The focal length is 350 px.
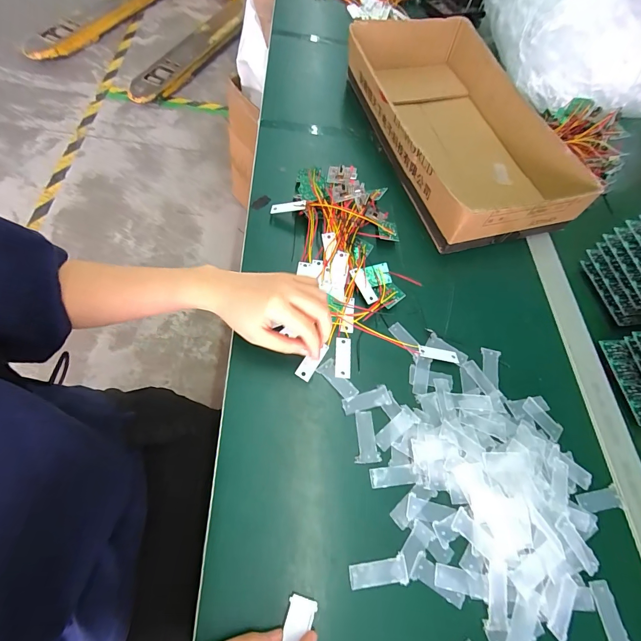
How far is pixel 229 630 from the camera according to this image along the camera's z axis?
0.260 m

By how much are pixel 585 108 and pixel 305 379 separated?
0.628 meters

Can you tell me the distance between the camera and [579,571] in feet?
1.000

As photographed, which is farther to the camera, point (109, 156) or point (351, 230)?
point (109, 156)

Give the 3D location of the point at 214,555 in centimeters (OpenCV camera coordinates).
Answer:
(-8.5, 18.9, 28.2)

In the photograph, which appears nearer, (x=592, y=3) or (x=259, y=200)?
(x=259, y=200)

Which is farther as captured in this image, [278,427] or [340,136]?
[340,136]

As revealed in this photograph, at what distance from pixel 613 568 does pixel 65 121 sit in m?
2.271

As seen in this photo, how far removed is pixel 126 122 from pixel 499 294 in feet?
6.293

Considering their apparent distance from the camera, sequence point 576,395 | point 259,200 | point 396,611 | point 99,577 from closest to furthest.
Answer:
point 396,611 < point 99,577 < point 576,395 < point 259,200

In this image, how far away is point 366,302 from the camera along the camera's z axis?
0.413 m

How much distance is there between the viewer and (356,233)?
441mm

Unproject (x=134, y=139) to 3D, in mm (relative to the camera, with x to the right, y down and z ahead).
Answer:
(-865, -841, 1624)

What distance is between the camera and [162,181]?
4.895 ft

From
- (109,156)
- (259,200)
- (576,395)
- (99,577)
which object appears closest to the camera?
(99,577)

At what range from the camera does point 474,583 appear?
29.1cm

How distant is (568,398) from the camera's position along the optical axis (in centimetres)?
39.5

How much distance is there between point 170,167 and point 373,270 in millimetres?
1474

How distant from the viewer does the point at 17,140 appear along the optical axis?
1541 millimetres

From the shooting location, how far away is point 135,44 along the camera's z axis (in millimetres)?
2015

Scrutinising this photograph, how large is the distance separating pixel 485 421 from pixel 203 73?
2.367 meters

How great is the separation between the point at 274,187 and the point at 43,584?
473 mm

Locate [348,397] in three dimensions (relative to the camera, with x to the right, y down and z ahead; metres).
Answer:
(0.029, 0.079, 0.358)
